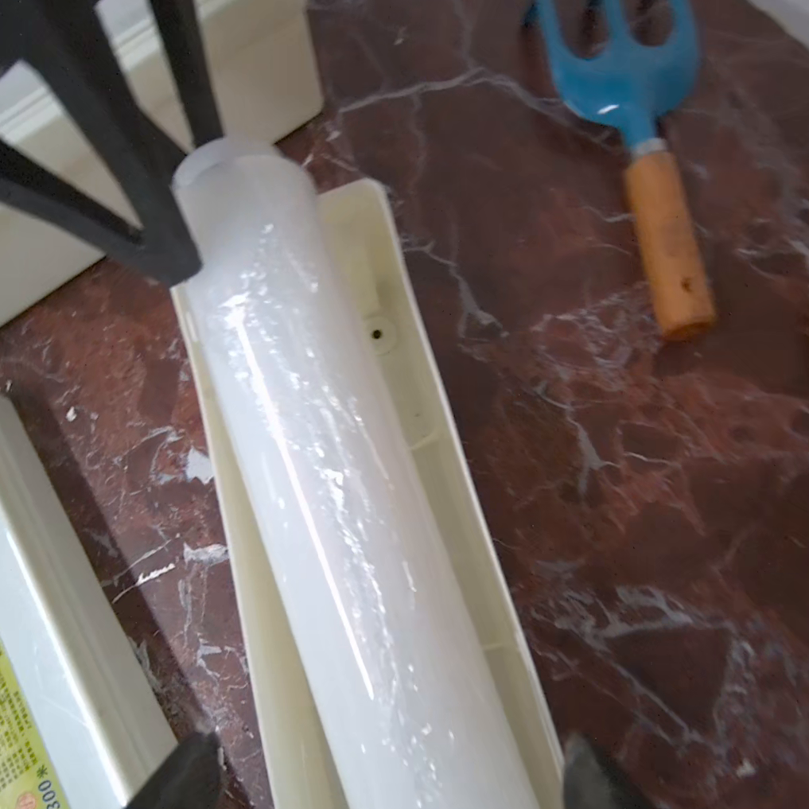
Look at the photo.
fingertips to the plastic wrap roll at (409, 705): 2.1 inches
offset to the yellow-green label at (21, 801), gripper frame: Left by 5.3 inches, down by 4.3 inches and forward by 2.3 inches
the wooden handle at (652, 181) z distance from camera: 9.6 inches
the wooden handle at (652, 181) L/R of the gripper: Right
Up/down (gripper camera) from the gripper axis to the wooden handle at (652, 181): Up
